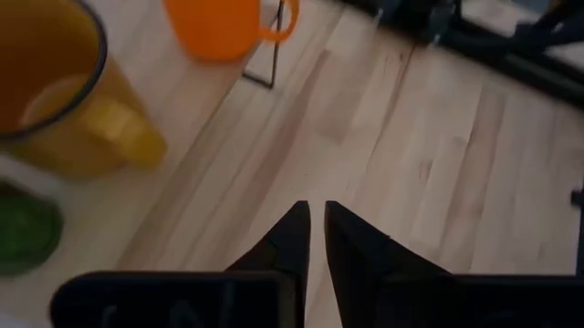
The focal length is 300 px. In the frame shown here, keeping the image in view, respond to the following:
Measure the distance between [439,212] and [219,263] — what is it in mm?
315

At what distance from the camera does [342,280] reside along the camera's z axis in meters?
0.083

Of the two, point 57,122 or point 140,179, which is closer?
point 57,122

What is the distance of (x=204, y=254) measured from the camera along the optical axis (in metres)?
0.371

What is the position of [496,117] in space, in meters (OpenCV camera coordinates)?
(0.346, -0.084, 0.499)

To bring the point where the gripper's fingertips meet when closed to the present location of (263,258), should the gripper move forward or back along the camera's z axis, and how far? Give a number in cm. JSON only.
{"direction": "back", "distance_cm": 4.6}

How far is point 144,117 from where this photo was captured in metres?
0.257

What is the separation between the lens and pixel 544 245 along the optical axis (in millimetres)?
431

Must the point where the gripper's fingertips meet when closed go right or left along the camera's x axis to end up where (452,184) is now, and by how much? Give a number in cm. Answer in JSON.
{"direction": "right", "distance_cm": 23.0}

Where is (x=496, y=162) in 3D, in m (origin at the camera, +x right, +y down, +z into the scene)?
(0.325, -0.007, 0.469)

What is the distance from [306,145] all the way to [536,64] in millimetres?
458

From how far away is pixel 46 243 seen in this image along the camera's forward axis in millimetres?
211

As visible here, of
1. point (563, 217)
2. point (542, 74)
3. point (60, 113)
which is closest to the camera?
point (60, 113)

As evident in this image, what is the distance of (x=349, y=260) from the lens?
7.7cm

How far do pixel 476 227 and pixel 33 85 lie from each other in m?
0.537

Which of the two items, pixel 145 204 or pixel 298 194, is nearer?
pixel 145 204

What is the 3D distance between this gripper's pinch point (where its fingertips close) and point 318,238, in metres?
0.296

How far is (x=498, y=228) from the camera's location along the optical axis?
16.98 inches

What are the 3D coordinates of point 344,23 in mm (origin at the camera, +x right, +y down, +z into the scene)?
(91, -259, 528)

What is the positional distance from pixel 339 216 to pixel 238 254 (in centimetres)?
31.3

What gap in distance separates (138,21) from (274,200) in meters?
0.258

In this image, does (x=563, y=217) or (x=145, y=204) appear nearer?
(x=145, y=204)

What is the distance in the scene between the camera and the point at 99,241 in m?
0.226

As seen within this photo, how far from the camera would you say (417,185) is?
1.438ft

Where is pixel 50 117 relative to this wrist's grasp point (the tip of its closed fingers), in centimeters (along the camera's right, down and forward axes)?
(-14.1, -4.6, 4.8)

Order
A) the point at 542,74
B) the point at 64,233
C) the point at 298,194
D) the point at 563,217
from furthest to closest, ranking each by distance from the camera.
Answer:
the point at 542,74 → the point at 563,217 → the point at 298,194 → the point at 64,233

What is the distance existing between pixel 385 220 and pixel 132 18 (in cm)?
38.8
